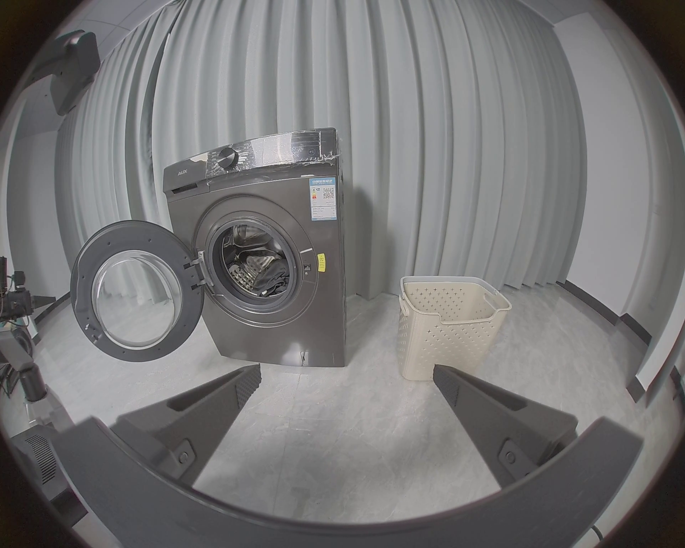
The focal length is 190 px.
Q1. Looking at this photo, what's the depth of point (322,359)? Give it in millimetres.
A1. approximately 699 mm

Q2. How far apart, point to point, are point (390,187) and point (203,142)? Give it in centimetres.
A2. approximately 116.1 cm

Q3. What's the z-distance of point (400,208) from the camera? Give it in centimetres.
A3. approximately 101.5 cm

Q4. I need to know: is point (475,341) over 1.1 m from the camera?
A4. no

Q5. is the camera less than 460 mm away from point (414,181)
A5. no

